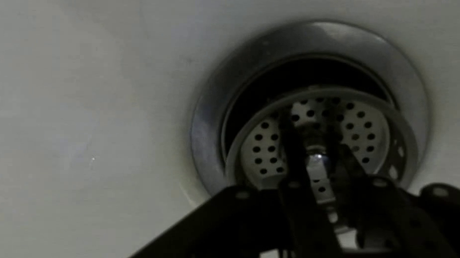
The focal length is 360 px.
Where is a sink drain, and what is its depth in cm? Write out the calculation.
Pixel: (317, 79)
Edge pixels: (195, 110), (426, 101)
Apparent size = √((426 − 195)² + (110 − 101)²) = 231 px
True size ≈ 10.4 cm
Depth = focal length × true size ÷ apparent size = 360 × 10.4 ÷ 231 = 16.2 cm
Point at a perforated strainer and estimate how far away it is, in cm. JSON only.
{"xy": [337, 111], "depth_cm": 16.1}
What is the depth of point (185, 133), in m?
0.17
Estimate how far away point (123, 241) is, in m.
0.19
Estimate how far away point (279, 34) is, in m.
0.15
